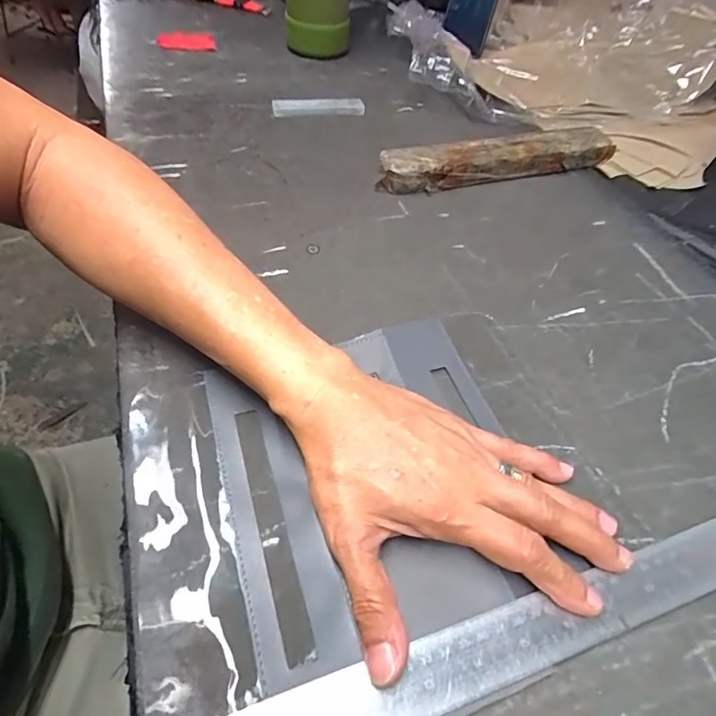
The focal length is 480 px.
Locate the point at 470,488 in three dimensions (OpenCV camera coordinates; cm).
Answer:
(5.7, 6.6, 24.2)

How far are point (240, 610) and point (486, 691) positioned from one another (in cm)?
11.9

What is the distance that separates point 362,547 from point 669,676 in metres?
0.16

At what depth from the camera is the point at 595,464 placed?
29.8 cm

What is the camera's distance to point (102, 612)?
39.5 cm

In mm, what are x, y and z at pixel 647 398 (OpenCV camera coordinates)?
(206, 29, 339)

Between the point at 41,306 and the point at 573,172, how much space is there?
5.321 feet

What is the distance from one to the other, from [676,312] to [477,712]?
346 millimetres

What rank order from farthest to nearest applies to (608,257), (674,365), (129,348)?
(608,257)
(674,365)
(129,348)

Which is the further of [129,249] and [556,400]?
[556,400]

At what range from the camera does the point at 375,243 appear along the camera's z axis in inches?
17.22

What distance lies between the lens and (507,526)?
236 millimetres

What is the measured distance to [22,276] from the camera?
1615 millimetres

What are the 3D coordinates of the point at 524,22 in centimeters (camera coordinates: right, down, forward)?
(29.2, -58.7, 83.3)

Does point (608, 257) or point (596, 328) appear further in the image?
point (608, 257)

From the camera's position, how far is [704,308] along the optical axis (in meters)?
0.41

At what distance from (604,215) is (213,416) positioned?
0.43 m

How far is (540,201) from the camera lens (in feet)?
1.61

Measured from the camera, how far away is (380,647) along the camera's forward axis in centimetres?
21.1

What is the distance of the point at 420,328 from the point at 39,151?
25.9cm

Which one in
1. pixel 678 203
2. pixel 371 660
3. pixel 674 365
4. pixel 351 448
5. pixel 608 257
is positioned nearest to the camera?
pixel 371 660

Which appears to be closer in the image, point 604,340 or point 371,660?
point 371,660

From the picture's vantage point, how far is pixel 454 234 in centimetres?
45.1
